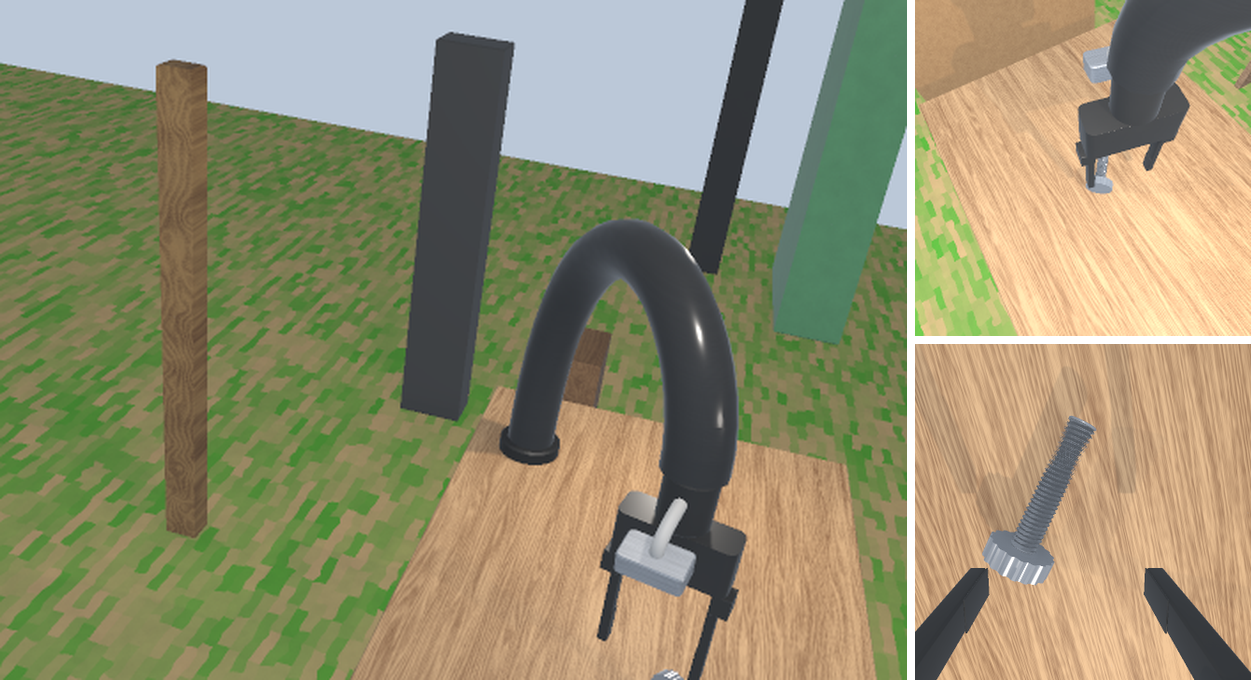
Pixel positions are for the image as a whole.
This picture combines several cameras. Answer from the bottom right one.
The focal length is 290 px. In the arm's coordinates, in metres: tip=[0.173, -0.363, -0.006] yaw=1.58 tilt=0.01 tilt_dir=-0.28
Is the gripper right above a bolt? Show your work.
Bolt: pixel (1038, 516)
Where the gripper would land: (1066, 550)
Offset right in the image: about -0.019 m
Offset up in the image: about 0.034 m
Image right, in the arm's axes = (cos(yaw), sin(yaw)) = (cos(1.58), sin(1.58)) = (-0.009, 1.000)
Image up, in the arm's axes = (-sin(yaw), cos(yaw)) = (-1.000, -0.009)
Move = offset right * image right + offset up * image up = -0.019 * (-0.009, 1.000) + 0.034 * (-1.000, -0.009) = (-0.034, -0.019) m
New position = tip + move = (0.173, -0.363) + (-0.034, -0.019) = (0.139, -0.382) m
Distance to move = sqrt((-0.034)^2 + (-0.019)^2) = 0.039 m
Lined up (within 0.02 m)? 0.039 >= 0.02, so no
